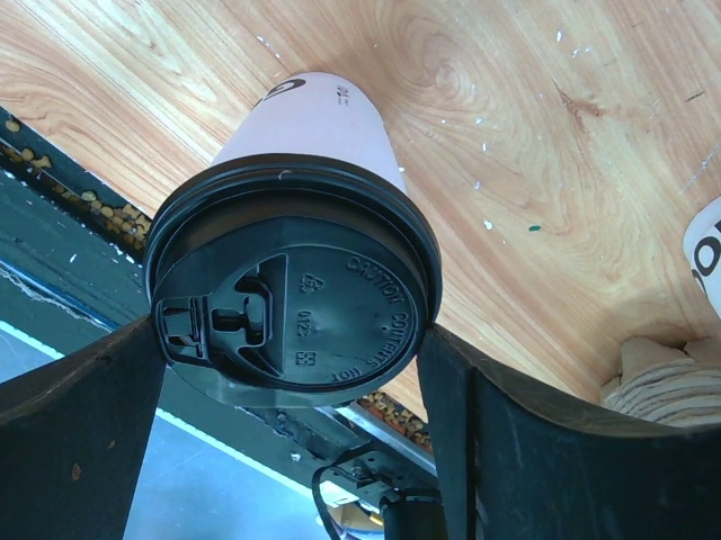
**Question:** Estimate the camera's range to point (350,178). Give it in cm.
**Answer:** 11.7 centimeters

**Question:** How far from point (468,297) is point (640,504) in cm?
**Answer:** 25.3 centimeters

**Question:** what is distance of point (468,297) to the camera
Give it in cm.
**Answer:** 30.6 centimeters

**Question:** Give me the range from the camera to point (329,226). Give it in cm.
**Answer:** 11.1 centimeters

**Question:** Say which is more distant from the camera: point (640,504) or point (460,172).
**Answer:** Point (460,172)

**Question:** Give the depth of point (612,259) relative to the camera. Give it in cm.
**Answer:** 28.7 centimeters

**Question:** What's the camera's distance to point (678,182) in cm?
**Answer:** 25.6 centimeters

